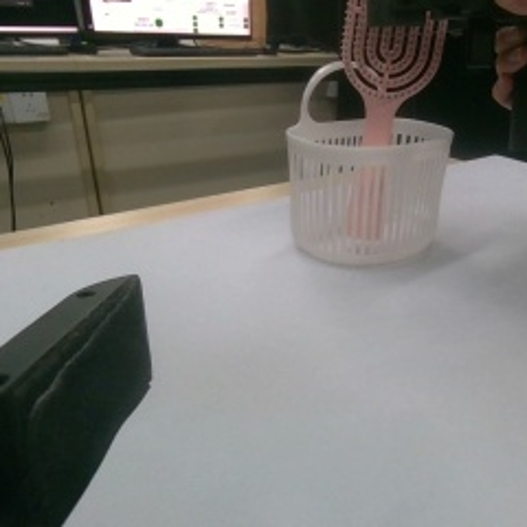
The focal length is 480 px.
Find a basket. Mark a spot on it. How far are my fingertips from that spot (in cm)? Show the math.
Where the fingertips would meet: at (360, 295), depth ≈ 11.4 cm
Basket: at (365, 189), depth ≈ 33.2 cm
Ahead = object depth − fingertip depth = 33.2 − 11.4 = 21.8 cm
Right of the fingertips ≈ 2.2 cm
Down from the fingertips ≈ -5.9 cm
Straight-line distance = √(ahead² + right² + down²) = √(21.8² + 2.2² + (-5.9)²) = 22.7 cm
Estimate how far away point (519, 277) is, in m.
0.361
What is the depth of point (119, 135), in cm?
142.0
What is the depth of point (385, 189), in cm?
33.4
